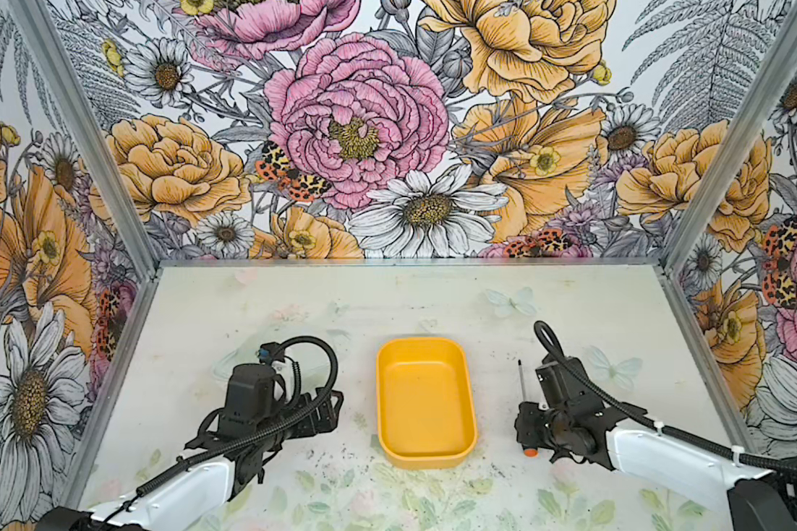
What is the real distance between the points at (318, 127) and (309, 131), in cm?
2.0
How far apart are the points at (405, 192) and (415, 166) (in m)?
0.069
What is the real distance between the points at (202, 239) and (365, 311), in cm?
41.0
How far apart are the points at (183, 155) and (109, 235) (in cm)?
23.1
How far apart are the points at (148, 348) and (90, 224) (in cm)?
26.2
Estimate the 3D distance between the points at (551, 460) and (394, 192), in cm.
62.3
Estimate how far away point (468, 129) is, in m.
1.032
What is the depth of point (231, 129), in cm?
102.8
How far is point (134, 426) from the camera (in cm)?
98.2
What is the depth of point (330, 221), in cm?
119.4
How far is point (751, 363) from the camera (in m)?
1.018
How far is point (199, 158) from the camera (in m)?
1.071
